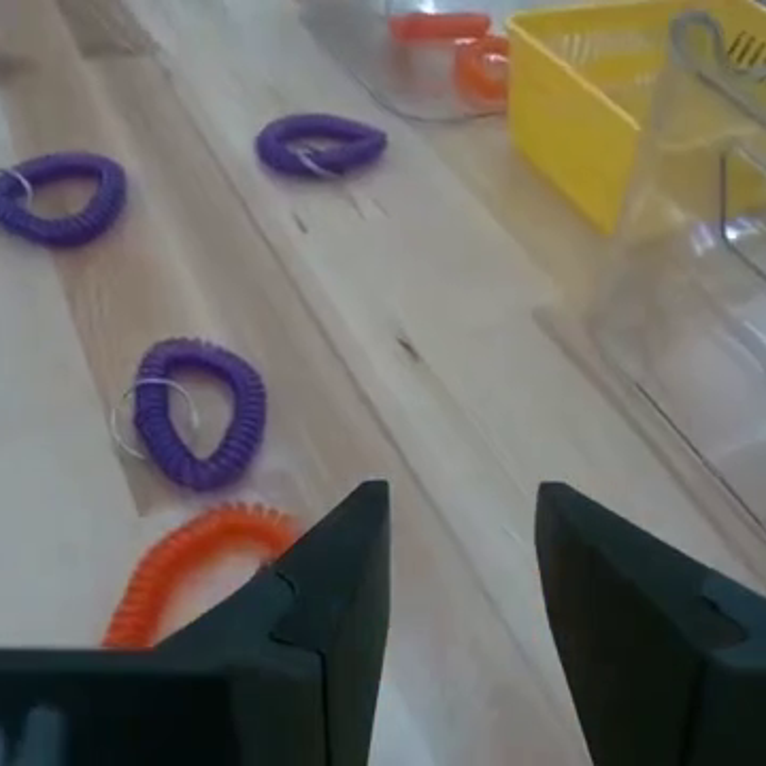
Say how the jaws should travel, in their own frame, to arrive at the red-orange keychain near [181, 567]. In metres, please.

0.067 to the left / 0.051 down / 0.055 forward

